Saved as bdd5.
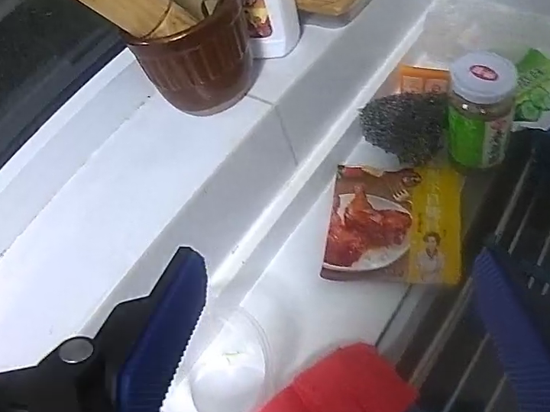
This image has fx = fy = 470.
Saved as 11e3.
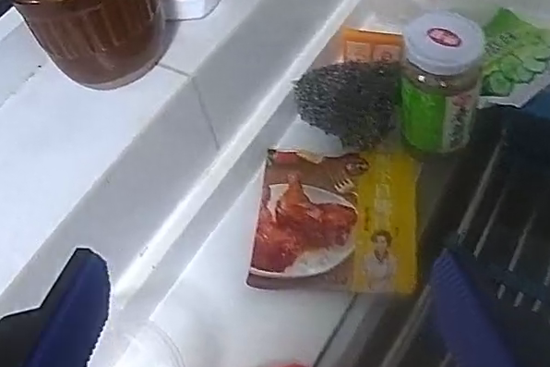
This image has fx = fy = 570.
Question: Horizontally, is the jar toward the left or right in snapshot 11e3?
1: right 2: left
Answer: 1

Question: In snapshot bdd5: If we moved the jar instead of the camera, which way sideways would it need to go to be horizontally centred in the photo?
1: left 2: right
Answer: 1

